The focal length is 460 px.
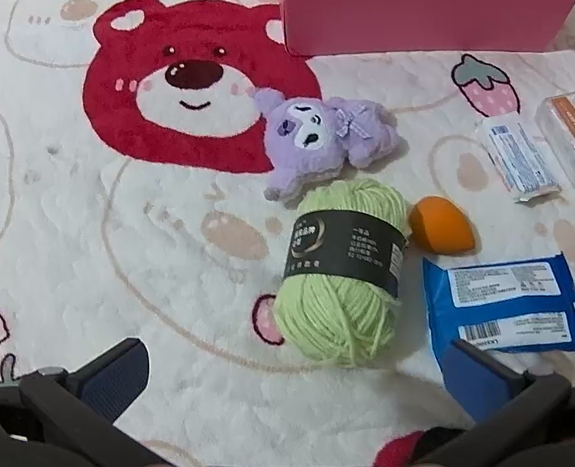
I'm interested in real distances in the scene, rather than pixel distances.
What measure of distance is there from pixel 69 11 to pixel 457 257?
1.552 feet

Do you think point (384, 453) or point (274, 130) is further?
point (274, 130)

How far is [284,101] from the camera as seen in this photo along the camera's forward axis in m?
0.36

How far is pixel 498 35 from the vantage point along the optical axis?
1.283 ft

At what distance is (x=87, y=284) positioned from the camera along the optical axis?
0.32 meters

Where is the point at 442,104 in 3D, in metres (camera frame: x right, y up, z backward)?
(0.139, 0.116, -0.386)

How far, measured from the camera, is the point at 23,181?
356 millimetres

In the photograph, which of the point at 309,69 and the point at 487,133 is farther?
the point at 309,69

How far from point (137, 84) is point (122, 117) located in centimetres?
3.8

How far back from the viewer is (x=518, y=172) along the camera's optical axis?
1.105 feet

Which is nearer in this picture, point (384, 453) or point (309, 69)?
point (384, 453)

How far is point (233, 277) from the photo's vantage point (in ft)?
1.06

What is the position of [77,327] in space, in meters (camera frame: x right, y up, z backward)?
(-0.153, -0.068, -0.304)

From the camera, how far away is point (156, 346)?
0.984ft

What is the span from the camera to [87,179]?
356mm

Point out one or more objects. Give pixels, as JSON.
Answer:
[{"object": "dark paper band", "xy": [344, 268]}]

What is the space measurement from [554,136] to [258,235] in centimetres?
27.3

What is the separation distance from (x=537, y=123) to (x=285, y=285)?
0.926ft
